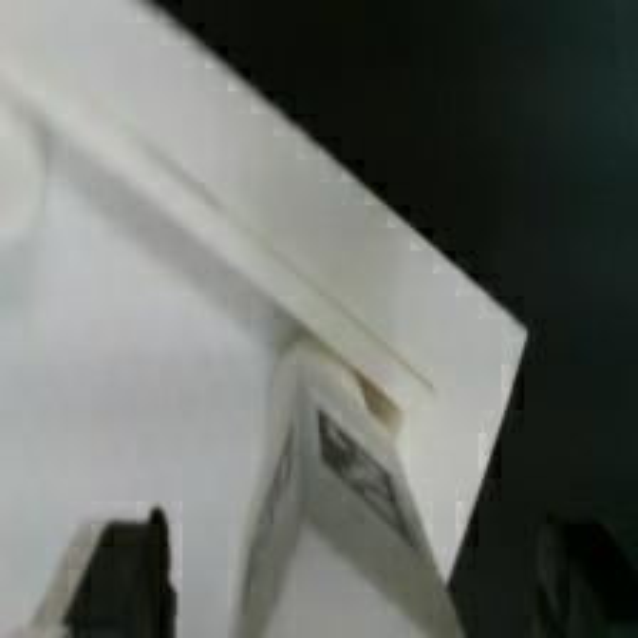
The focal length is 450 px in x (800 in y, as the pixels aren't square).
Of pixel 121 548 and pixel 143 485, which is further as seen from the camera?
pixel 143 485

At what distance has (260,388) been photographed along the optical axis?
0.156 metres

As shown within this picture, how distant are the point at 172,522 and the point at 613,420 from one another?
0.527 ft

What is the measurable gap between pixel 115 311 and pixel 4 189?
0.038 m

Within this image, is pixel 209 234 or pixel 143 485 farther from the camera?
pixel 143 485

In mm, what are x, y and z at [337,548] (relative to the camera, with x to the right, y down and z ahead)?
(2, 20, 69)

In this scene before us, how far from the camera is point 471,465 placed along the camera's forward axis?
0.134 m

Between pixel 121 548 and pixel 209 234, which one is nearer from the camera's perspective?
pixel 121 548

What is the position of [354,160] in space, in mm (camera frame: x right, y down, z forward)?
(10, -29, 150)

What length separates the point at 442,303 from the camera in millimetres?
129

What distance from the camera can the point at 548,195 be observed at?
6.09 inches

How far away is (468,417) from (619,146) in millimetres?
79

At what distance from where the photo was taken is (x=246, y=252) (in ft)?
0.410

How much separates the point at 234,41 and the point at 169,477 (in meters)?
0.086

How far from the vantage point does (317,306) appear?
0.418 feet

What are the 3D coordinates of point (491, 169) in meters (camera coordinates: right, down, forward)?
(0.057, -0.028, 0.153)

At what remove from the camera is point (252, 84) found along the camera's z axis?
0.147 metres

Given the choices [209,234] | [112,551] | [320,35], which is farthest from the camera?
[320,35]

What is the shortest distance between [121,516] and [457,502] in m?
0.114

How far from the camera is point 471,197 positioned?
15.4 cm

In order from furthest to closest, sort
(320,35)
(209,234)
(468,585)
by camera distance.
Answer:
(468,585)
(320,35)
(209,234)

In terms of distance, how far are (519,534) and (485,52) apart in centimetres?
9.8

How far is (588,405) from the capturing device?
0.164 meters
